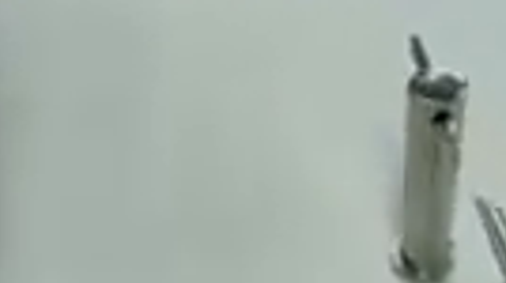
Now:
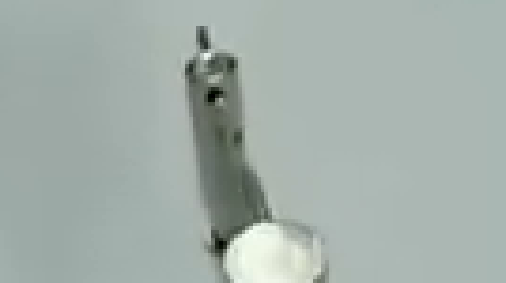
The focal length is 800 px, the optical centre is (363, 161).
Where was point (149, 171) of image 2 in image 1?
[294, 189]
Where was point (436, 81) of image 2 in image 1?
out of view
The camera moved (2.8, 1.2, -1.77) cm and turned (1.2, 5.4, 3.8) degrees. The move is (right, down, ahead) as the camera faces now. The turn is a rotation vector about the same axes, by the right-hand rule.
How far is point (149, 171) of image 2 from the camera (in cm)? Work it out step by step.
In image 1: (294, 189)
Lens distortion: too large to triangulate
Depth by eye ≈ 25.7 cm
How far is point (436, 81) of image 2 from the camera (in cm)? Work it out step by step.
In image 1: out of view, so can't triangulate
Depth by eye ≈ 29.4 cm
